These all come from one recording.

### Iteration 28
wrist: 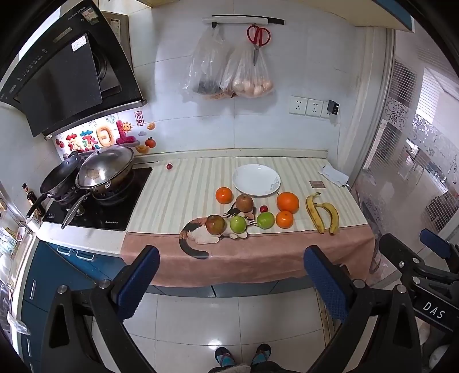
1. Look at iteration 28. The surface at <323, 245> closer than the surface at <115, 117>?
yes

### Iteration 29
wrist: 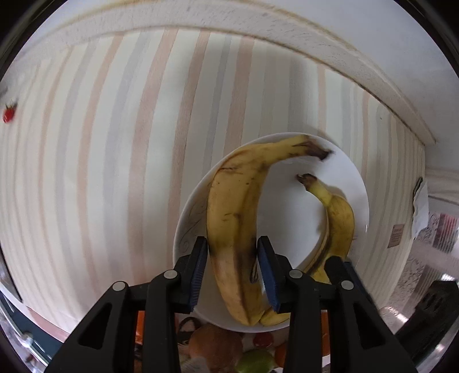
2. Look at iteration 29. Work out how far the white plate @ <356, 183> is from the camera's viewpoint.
I'd say 0.149m.
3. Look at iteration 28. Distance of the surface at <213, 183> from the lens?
I'd estimate 0.772m.

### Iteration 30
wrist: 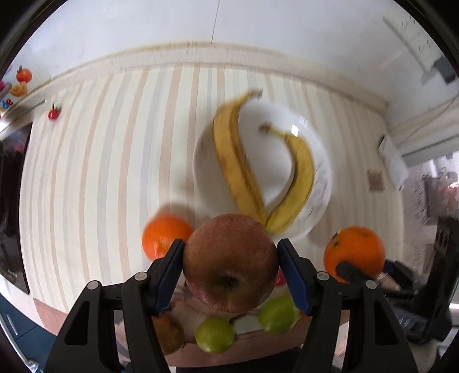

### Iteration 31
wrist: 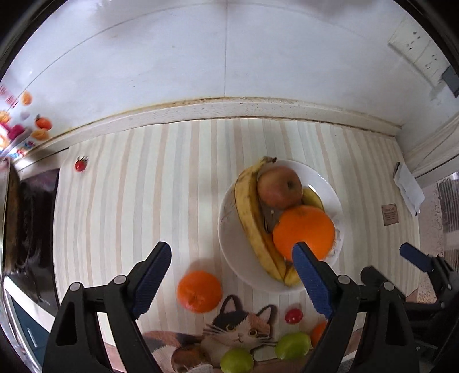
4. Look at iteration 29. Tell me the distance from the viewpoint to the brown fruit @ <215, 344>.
0.137m or so.

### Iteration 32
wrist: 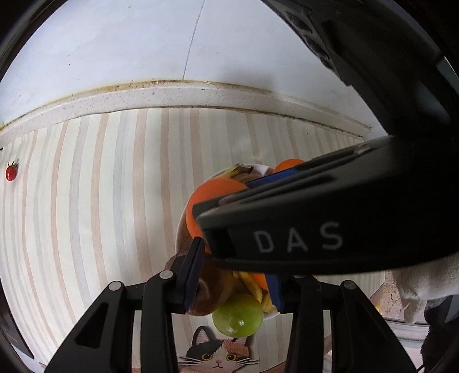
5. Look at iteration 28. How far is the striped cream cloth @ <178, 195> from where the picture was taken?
Maybe 0.717m.
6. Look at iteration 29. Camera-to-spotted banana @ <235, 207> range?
Depth: 0.101m.
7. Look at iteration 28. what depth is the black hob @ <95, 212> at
I'd estimate 0.633m.
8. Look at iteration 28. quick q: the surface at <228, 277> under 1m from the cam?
yes
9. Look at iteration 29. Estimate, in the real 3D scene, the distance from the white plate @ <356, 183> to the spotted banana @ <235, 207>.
I get 0.137m.
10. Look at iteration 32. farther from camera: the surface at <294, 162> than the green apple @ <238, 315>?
yes
